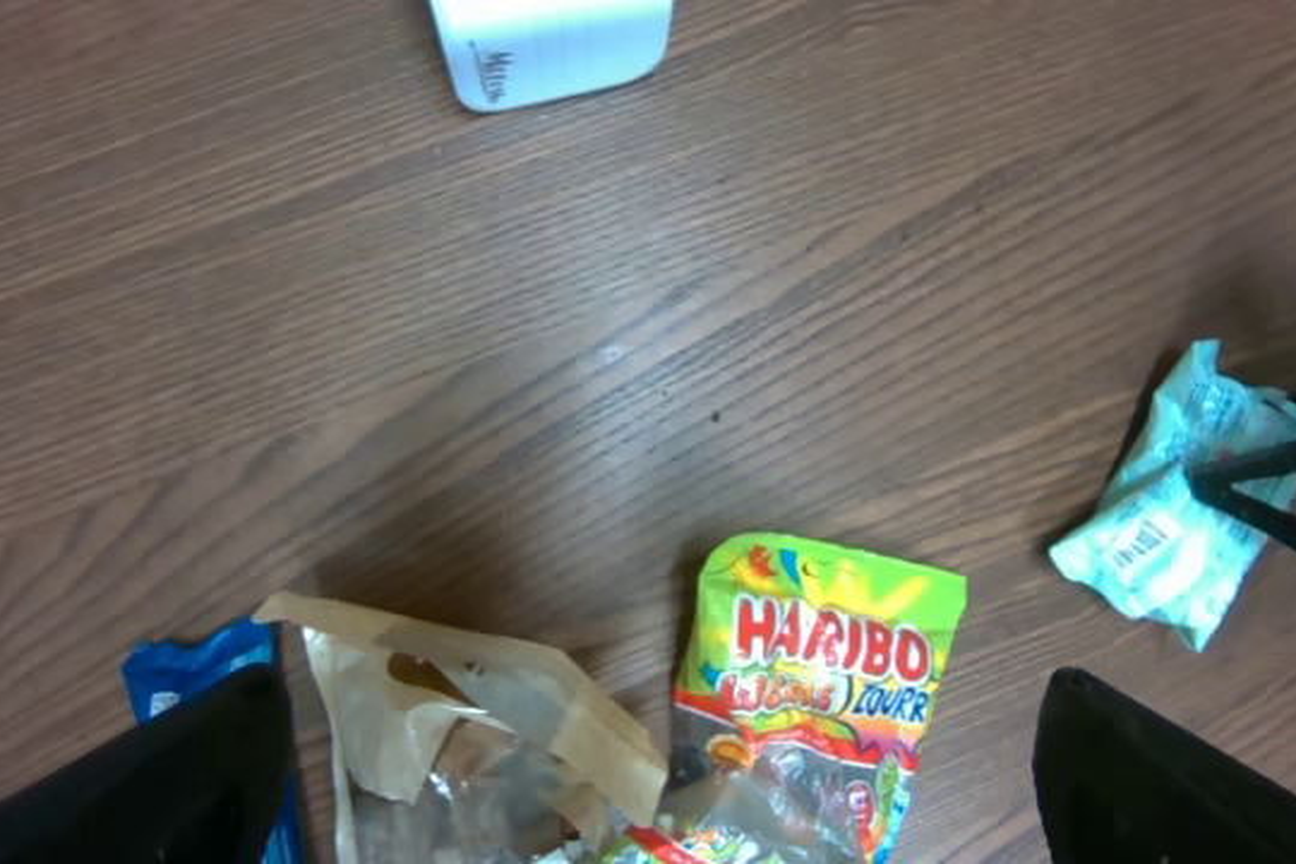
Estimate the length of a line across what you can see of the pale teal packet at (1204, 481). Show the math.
Physical span ≈ 12.0 cm
Opposite edges: (1118, 611), (1266, 390)
Span in the image = sqrt((1266 - 1118)^2 + (611 - 390)^2) = 266 px
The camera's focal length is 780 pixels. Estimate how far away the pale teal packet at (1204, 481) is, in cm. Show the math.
Depth = focal length * physical span / span in the image = 780 * 12.0 / 266 = 35.2 cm
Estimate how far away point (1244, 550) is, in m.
0.347
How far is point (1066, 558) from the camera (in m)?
0.357
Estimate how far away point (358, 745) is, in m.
0.286
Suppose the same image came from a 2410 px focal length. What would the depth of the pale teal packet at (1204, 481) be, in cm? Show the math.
Depth = focal length * physical span / span in the image = 2410 * 12.0 / 266 = 108.7 cm
